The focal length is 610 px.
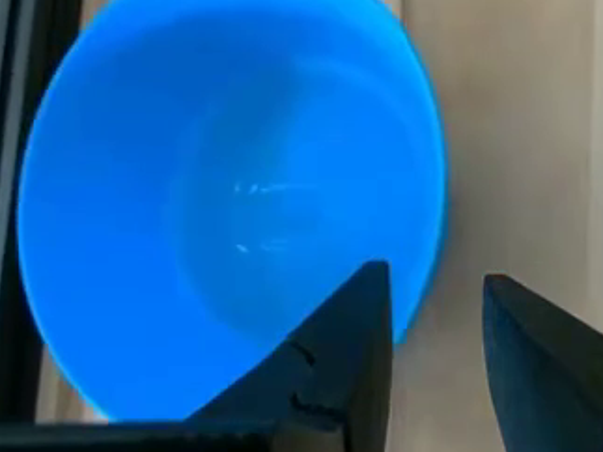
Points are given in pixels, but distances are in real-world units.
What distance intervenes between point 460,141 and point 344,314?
0.092 metres

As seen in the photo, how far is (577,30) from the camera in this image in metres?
0.148

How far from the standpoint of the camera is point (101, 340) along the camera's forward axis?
0.170m

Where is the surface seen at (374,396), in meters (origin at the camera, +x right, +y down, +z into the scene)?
(0.011, 0.024, 0.087)

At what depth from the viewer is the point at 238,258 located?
7.63 inches

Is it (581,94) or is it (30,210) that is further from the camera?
(30,210)

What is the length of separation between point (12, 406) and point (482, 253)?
17.1cm

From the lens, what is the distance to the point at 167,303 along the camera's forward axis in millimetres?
188

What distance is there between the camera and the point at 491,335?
0.096 metres

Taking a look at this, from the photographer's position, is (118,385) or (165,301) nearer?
(118,385)

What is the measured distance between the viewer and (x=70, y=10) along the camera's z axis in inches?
9.25

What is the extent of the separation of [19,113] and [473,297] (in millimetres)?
169

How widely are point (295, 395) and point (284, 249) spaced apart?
0.401ft

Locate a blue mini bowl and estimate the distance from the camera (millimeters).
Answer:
(234, 178), 196 millimeters

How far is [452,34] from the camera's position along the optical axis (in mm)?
165

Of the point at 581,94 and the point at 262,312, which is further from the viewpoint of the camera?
the point at 262,312

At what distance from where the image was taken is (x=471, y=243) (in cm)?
15.9

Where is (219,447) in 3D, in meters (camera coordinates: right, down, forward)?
(-0.005, 0.013, 0.037)
